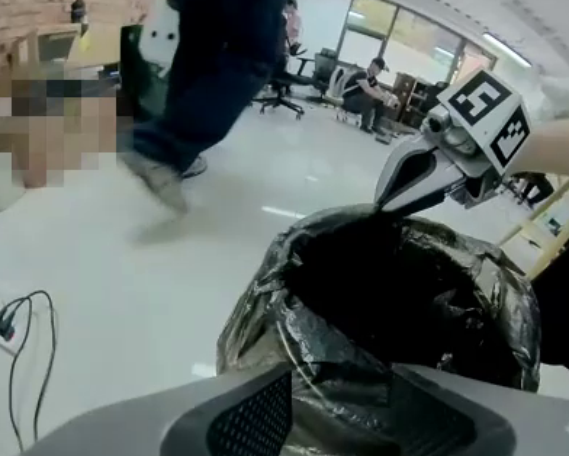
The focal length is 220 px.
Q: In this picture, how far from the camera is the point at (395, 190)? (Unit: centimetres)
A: Around 24.8 centimetres.
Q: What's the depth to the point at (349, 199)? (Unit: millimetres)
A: Around 1004 millimetres.
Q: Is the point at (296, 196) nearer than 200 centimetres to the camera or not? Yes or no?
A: Yes.
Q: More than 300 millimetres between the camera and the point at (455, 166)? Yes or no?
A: No.
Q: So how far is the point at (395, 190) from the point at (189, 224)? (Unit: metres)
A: Around 0.635 metres.
